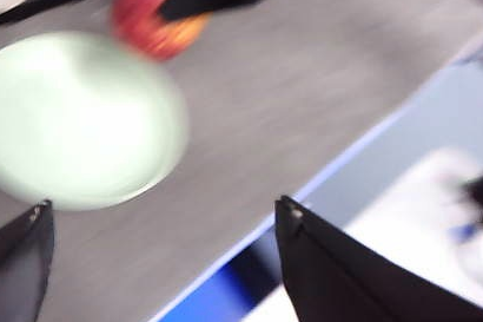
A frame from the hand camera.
Input: Does the pale green plate at [68, 119] appear on the right-hand side relative to the gripper? Answer yes or no.
Output: No.
Input: Forward gap along the approach axis between gripper tips and the pale green plate at [68, 119]? Answer in a sentence.
Output: The pale green plate at [68, 119] lies ahead of the gripper tips, along the gripper axis, by 36.3 cm.
